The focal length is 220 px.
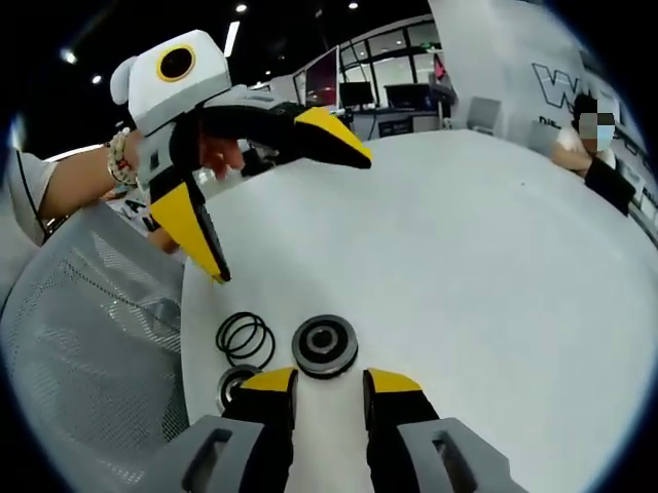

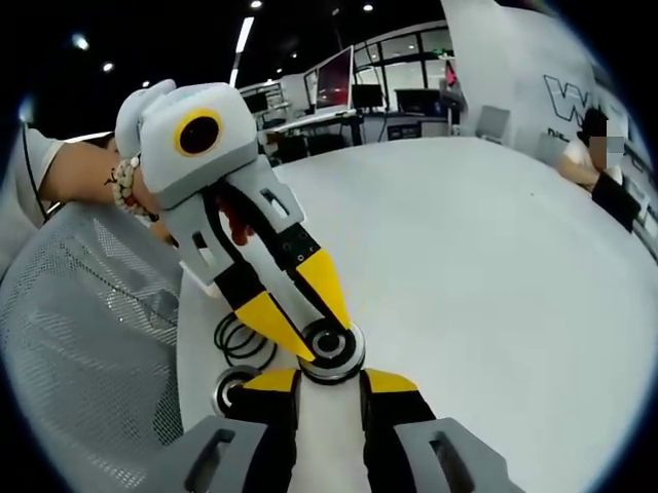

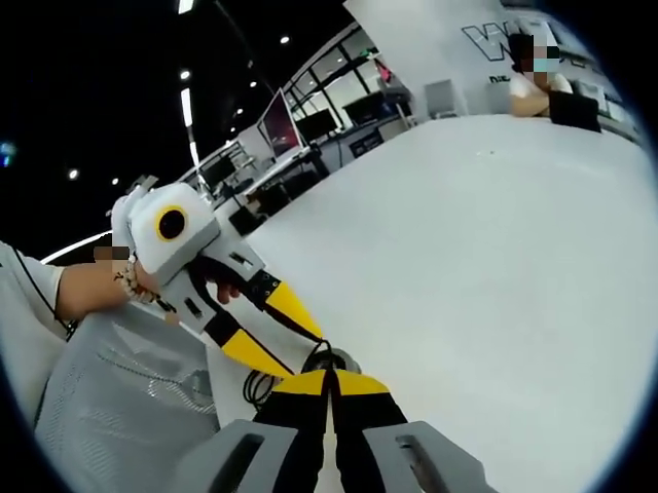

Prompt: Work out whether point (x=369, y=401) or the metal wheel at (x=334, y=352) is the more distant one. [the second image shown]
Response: Probably the metal wheel at (x=334, y=352).

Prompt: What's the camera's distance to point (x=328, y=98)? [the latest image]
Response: The depth is 317.3 cm.

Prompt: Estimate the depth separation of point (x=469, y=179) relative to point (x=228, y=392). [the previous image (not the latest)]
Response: Estimated 23.3 cm.

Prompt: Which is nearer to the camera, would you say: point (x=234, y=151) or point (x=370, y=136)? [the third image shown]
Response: Point (x=370, y=136) is closer.

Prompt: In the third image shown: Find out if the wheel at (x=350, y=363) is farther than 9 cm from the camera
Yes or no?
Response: Yes

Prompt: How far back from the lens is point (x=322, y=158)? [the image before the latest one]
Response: It's 53.5 cm away.

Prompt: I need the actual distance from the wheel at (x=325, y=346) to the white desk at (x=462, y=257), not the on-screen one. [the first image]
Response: It's about 15.4 cm.

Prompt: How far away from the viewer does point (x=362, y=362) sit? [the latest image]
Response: About 15.1 cm.

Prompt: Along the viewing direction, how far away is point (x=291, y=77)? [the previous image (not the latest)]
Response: I'd say 376.4 cm.

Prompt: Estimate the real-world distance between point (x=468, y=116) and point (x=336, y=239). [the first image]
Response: Best guess: 240.0 cm.

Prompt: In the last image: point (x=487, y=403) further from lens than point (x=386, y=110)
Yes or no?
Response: No

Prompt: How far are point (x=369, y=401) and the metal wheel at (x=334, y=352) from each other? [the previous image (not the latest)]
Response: Roughly 4.8 cm in a straight line.

